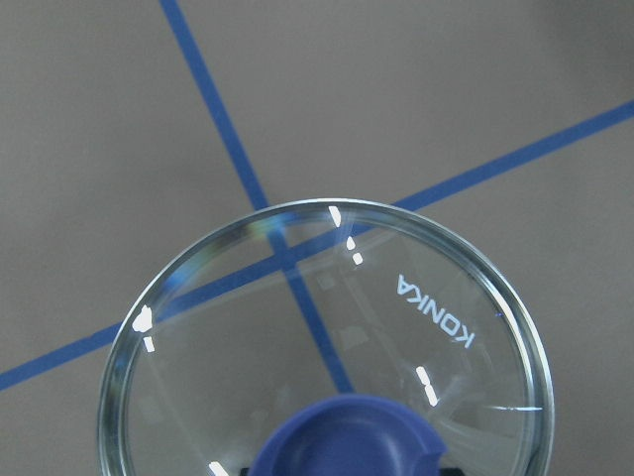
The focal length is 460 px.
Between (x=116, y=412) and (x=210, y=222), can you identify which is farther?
(x=210, y=222)

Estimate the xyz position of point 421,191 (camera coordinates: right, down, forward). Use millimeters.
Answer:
(64, -29, 281)

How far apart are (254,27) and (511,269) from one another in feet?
0.696

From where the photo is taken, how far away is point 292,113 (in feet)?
0.901

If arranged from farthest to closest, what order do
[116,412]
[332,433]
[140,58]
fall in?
[140,58] > [116,412] > [332,433]

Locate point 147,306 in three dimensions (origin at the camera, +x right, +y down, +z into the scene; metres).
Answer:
(-0.072, 0.028, 0.196)

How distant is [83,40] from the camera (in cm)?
27.1

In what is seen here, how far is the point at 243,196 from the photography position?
27.7cm

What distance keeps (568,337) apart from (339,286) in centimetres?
14.6

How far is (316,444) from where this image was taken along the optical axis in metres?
0.128

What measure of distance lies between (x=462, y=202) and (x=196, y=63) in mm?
182

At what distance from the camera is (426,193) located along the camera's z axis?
11.06 inches

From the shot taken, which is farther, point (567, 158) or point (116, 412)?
point (567, 158)

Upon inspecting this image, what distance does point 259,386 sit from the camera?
271mm

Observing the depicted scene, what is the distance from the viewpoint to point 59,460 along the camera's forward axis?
29.2cm

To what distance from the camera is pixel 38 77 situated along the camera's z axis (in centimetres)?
27.2

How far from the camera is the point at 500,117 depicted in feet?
0.908

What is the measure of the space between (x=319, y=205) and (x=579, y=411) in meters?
0.220

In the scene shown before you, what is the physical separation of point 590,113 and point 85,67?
304 mm

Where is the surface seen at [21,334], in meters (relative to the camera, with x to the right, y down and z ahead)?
(-0.182, 0.058, 0.282)

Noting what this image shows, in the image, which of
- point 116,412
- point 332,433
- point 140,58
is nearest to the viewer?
point 332,433

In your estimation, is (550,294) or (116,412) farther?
(550,294)

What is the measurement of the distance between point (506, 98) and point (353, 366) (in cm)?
18.5
